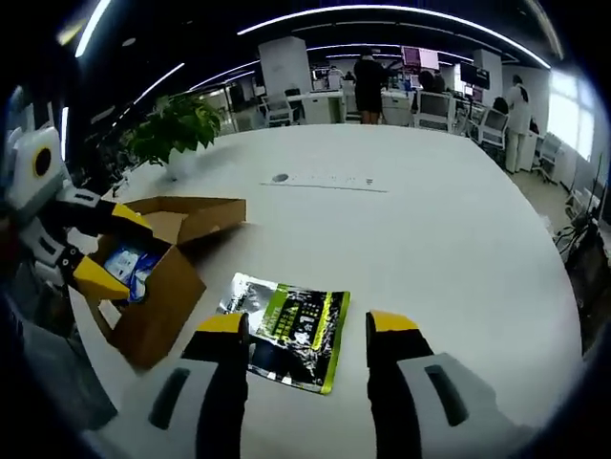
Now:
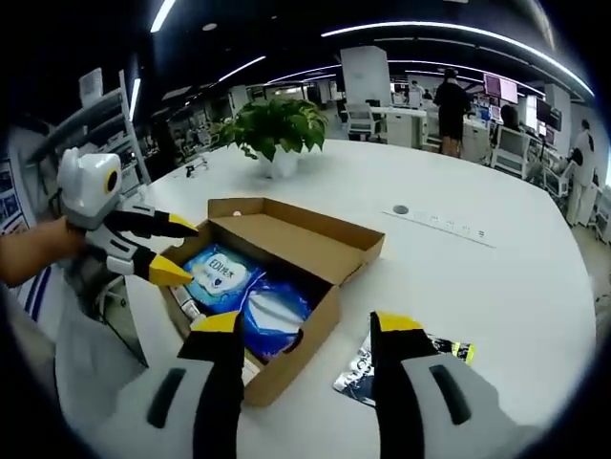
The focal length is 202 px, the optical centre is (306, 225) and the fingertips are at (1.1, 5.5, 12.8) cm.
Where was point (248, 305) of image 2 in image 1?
[134, 282]
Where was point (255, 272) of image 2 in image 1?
[140, 255]
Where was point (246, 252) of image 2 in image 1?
[137, 242]
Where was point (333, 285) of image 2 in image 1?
[171, 246]
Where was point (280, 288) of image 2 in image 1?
[153, 263]
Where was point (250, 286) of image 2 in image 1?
[136, 267]
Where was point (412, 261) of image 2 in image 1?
[281, 220]
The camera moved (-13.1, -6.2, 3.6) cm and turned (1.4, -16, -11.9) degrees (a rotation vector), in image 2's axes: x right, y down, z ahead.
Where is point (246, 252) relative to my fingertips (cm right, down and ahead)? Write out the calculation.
In image 1: (137, 242)
Lens distortion: too large to triangulate
Depth by eye ≈ 31.4 cm
Right of the camera ≈ -9.6 cm
Down from the camera ≈ 4.4 cm
From the fingertips = (right, down, depth) - fingertips = (-9.6, 4.4, 31.4) - (1.1, 5.5, 12.8) = (-10.7, -1.1, 18.6) cm
Between the fingers? no
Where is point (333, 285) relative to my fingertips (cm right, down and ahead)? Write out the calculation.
In image 1: (171, 246)
Lens distortion: too large to triangulate
Depth by eye ≈ 20.7 cm
Right of the camera ≈ 2.9 cm
Down from the camera ≈ 6.4 cm
From the fingertips = (right, down, depth) - fingertips = (2.9, 6.4, 20.7) - (1.1, 5.5, 12.8) = (1.8, 0.9, 7.9) cm
Between the fingers? no
